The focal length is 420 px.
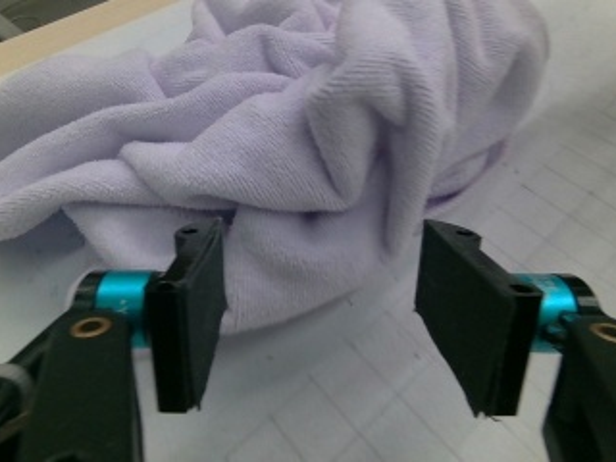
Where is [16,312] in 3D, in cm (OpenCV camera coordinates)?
(-11.8, 3.3, 16.1)

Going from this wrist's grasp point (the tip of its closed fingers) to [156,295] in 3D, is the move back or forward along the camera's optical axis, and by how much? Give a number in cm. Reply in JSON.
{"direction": "back", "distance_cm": 4.3}

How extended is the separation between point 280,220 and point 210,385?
0.220 ft

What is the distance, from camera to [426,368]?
15.5 centimetres

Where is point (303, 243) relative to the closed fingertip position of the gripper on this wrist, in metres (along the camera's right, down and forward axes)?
(-0.004, -0.004, 0.019)

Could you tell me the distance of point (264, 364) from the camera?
15.4 centimetres

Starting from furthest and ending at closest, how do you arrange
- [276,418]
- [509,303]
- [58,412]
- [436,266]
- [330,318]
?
[330,318]
[276,418]
[436,266]
[509,303]
[58,412]

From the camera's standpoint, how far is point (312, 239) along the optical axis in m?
0.134

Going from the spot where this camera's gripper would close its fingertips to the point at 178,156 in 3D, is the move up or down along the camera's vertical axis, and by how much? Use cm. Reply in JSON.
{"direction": "up", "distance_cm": 3.1}

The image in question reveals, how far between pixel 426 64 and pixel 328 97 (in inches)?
1.51

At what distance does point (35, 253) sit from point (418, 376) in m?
0.168

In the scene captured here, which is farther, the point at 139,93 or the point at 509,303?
the point at 139,93

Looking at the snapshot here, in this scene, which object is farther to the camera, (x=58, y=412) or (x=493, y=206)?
(x=493, y=206)

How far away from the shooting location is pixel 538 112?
0.236 meters

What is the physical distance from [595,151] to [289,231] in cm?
18.0

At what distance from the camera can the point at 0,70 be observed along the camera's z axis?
0.258m

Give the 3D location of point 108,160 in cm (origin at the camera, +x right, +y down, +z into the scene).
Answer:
(-7.0, -2.5, 14.2)

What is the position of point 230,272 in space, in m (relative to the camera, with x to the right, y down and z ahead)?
(-0.025, 0.013, 0.132)

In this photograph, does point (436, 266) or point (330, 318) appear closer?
point (436, 266)

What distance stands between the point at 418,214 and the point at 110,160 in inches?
4.19

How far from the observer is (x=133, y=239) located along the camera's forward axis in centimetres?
12.7

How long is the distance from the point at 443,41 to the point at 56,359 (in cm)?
13.9

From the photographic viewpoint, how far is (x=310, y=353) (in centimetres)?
15.7

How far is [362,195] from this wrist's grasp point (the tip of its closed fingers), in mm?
33

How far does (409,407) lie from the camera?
14.8cm

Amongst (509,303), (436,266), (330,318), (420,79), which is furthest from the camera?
(330,318)

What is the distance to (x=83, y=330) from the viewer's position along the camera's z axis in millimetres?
67
